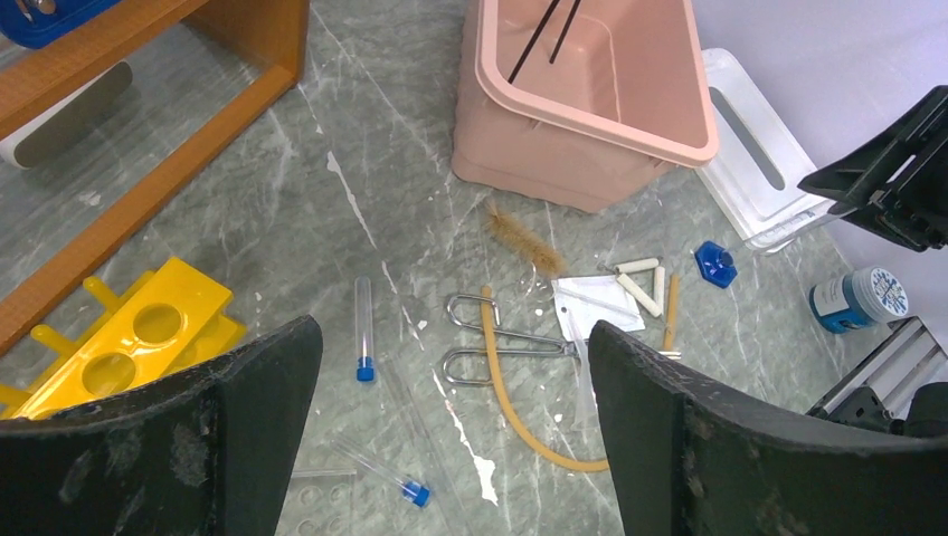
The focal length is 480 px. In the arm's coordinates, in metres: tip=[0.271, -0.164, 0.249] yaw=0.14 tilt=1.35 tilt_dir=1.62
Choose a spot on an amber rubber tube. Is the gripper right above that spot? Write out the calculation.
Amber rubber tube: at (577, 466)
Going straight down, the gripper lands at: (347, 425)
Gap right in the picture ≈ 0.190 m
Gap up in the picture ≈ -0.024 m
Picture right, in the arm's axes = (cos(yaw), sin(yaw)) = (cos(0.14), sin(0.14)) = (0.990, 0.140)
Picture up, in the arm's axes = (-sin(yaw), cos(yaw)) = (-0.140, 0.990)
Move = gap right × picture right + gap up × picture up = 0.190 × (0.990, 0.140) + (-0.024) × (-0.140, 0.990) = (0.191, 0.003) m
New position = tip + move = (0.271, -0.164) + (0.191, 0.003) = (0.462, -0.161) m
Distance to move = √(0.191² + 0.003²) = 0.191 m
Lined up (within 0.02 m)? 0.191 ≥ 0.02, so no
